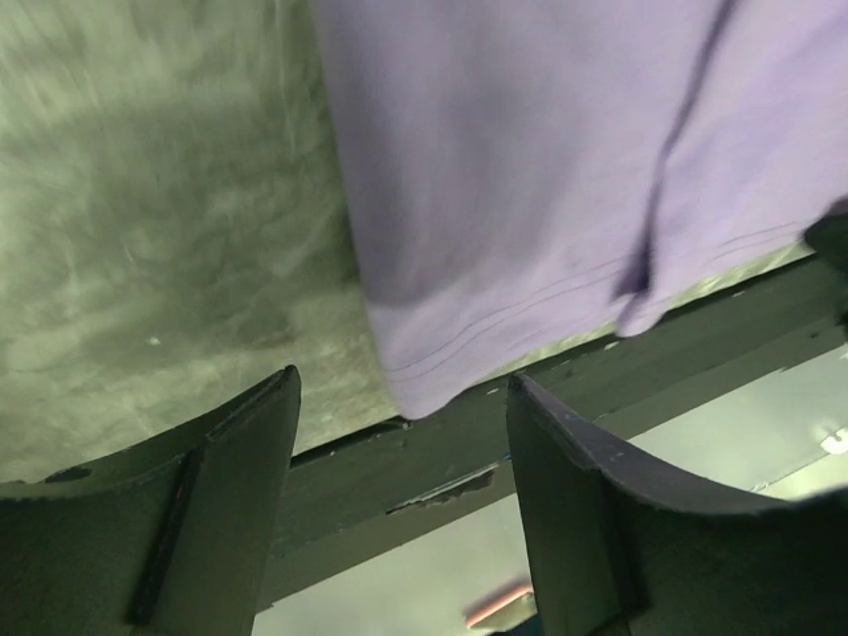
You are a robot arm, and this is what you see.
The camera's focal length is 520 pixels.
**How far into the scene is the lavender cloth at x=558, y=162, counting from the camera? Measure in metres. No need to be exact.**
0.15 m

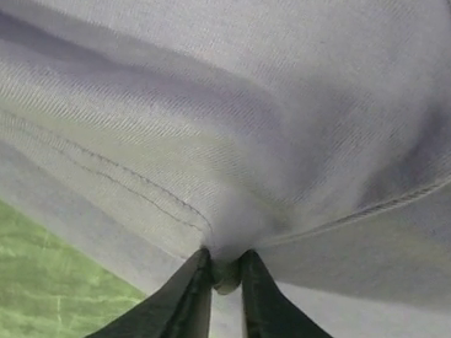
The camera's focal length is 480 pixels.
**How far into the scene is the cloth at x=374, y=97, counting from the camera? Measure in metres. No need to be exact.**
0.10 m

